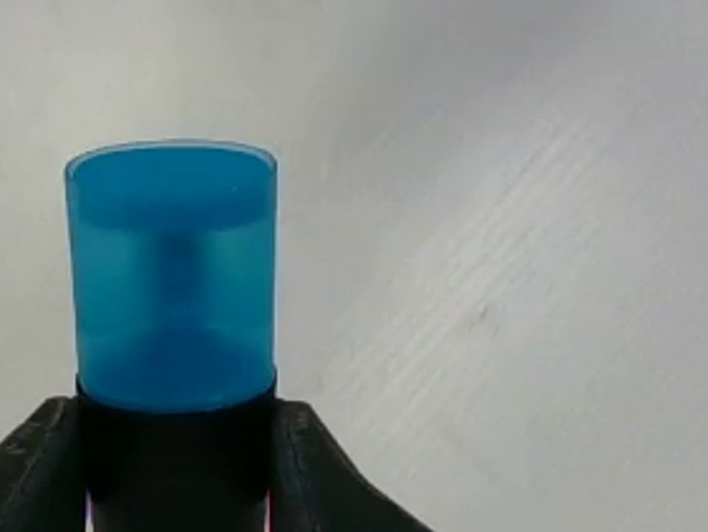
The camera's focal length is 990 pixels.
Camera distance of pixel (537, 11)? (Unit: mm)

roughly 314 millimetres

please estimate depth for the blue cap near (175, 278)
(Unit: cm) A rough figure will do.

roughly 11 centimetres

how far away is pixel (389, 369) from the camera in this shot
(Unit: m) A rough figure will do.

roughly 0.31 metres

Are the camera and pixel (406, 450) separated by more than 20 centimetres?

yes

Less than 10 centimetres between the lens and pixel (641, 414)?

no

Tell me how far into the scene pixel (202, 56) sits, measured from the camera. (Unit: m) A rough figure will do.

roughly 0.29 metres

